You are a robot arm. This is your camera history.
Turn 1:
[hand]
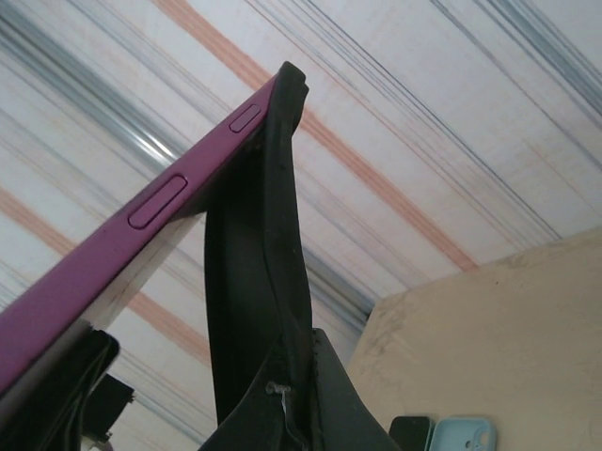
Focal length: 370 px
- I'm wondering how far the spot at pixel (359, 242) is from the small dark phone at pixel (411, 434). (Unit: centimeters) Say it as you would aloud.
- Thirty-two centimetres.
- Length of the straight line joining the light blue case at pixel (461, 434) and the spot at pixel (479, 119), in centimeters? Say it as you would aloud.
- Thirty-four centimetres.
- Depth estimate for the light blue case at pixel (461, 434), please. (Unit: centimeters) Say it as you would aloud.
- Thirty-nine centimetres.
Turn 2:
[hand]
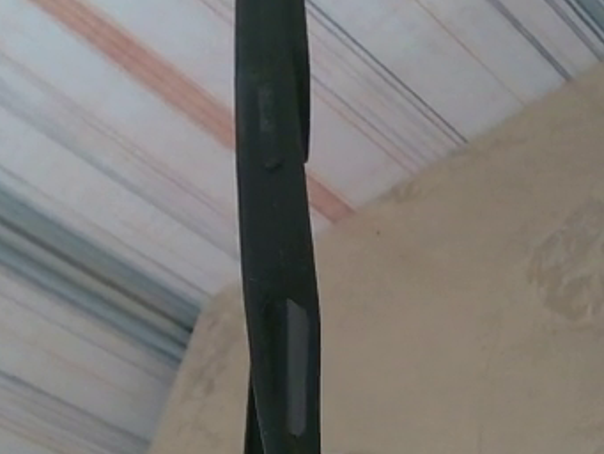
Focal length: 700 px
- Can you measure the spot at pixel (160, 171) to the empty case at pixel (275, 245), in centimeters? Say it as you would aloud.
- Fifty-six centimetres.
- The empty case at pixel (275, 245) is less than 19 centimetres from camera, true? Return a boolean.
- True
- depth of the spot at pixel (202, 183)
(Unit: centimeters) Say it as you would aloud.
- Sixty-three centimetres.
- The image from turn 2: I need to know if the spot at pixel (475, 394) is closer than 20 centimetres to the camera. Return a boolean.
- False
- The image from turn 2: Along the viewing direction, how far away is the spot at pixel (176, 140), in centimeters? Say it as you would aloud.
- Sixty centimetres.
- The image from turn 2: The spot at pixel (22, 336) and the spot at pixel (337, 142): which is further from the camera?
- The spot at pixel (22, 336).
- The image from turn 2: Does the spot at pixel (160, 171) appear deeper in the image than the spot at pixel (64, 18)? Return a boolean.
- True
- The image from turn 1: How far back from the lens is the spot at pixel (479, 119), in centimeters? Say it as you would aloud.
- Forty-two centimetres.
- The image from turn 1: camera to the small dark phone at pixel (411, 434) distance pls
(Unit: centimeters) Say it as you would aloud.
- Forty-four centimetres.
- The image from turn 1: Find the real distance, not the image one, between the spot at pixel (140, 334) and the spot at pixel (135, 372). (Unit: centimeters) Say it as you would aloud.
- Six centimetres.
